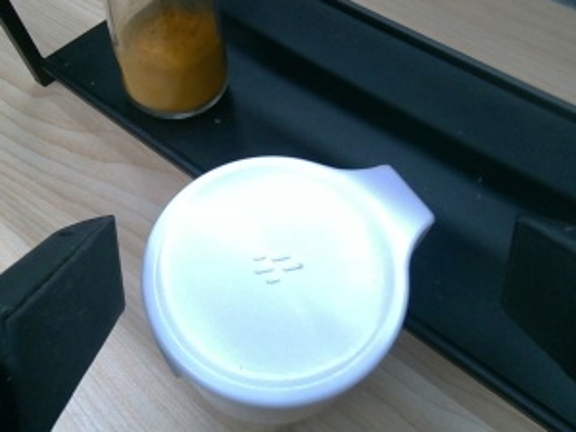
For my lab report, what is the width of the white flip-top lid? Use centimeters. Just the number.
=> 5.7
